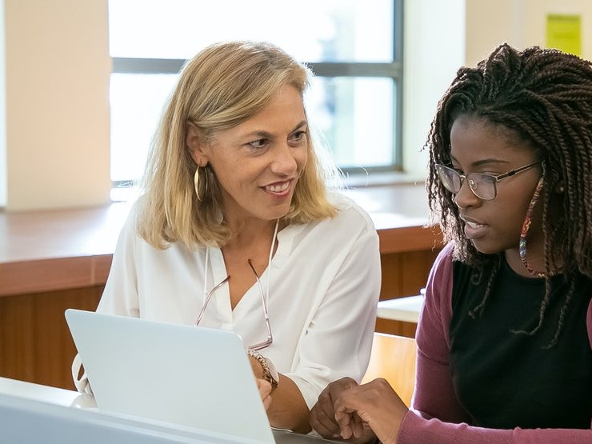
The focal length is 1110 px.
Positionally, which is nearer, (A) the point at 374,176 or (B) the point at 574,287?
(B) the point at 574,287

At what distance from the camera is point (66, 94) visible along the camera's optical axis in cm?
362

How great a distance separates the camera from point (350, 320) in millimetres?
1727

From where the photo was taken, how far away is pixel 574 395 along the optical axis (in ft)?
4.32

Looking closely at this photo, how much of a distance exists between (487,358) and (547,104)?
336 mm

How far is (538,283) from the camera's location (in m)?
1.38

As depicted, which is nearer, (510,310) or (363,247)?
(510,310)

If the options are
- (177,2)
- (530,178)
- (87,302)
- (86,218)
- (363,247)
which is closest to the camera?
(530,178)

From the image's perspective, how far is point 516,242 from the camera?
135cm

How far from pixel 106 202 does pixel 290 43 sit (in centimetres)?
130

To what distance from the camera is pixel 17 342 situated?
112 inches

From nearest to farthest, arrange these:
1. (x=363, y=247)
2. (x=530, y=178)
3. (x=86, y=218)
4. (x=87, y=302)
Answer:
(x=530, y=178), (x=363, y=247), (x=87, y=302), (x=86, y=218)

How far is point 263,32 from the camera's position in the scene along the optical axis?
4643 mm

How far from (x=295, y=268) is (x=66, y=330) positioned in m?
1.29

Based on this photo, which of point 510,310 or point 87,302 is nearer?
point 510,310

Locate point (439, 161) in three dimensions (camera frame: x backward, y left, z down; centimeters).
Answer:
(-149, -19, -8)

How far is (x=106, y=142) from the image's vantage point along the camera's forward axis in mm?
3736

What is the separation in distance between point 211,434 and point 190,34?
12.2 ft

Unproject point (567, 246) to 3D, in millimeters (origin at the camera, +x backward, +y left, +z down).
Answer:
(-1308, -324, 29)

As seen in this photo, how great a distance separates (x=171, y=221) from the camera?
182 centimetres

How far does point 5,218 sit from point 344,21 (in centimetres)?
202

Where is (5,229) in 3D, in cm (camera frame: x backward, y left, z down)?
(-316, 81, 2)

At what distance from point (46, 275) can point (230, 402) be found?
1626 mm
